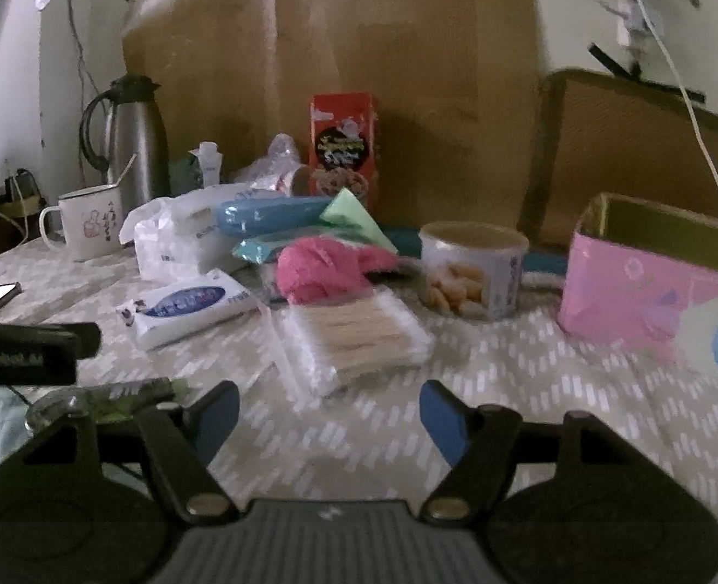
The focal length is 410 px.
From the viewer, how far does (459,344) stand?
237 mm

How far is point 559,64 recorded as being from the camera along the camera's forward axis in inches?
17.80

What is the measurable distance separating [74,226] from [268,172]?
284 mm

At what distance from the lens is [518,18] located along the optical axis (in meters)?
0.437

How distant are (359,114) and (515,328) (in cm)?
33.3

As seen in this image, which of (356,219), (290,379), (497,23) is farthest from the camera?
(497,23)

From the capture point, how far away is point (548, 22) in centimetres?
43.2

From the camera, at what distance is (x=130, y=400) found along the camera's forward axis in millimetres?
170

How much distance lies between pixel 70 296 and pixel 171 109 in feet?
1.553

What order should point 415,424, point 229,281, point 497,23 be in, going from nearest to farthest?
point 415,424 < point 229,281 < point 497,23

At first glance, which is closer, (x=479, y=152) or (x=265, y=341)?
(x=265, y=341)

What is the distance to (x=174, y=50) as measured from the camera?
574mm

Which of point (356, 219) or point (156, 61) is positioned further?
point (156, 61)

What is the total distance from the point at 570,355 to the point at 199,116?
0.655 metres

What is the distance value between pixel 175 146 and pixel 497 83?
21.26 inches

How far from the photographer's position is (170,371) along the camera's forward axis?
8.24 inches

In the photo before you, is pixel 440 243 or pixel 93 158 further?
pixel 93 158

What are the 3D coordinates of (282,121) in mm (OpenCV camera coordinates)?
(-116, -267, 589)

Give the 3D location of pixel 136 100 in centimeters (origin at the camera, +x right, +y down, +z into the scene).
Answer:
(-34.9, -31.0, 52.6)

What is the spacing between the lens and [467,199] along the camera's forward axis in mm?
558

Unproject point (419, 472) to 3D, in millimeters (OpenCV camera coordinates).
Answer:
(25, 71, 148)

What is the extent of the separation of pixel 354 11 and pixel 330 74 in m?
0.107

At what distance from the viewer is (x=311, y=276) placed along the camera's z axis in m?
0.246
